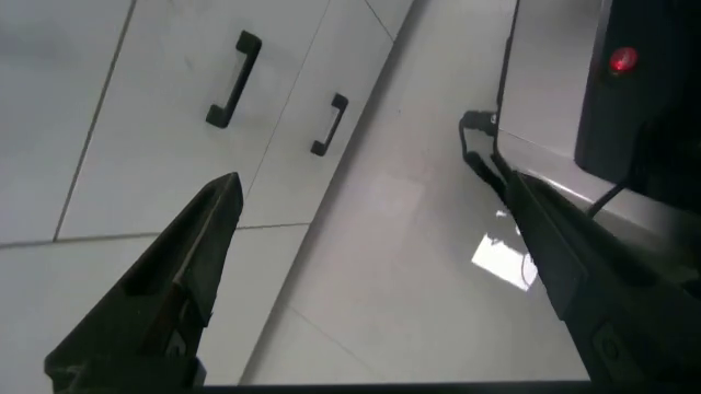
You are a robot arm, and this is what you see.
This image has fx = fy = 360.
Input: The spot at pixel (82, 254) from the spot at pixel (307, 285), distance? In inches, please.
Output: I'd say 20.5 in.
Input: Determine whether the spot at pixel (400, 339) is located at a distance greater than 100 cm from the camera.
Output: No.
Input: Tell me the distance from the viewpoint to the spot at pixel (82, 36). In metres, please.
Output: Roughly 0.247 m.
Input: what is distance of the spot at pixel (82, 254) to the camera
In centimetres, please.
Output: The spot at pixel (82, 254) sits about 31.5 cm away.
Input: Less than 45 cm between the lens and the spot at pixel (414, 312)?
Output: No.
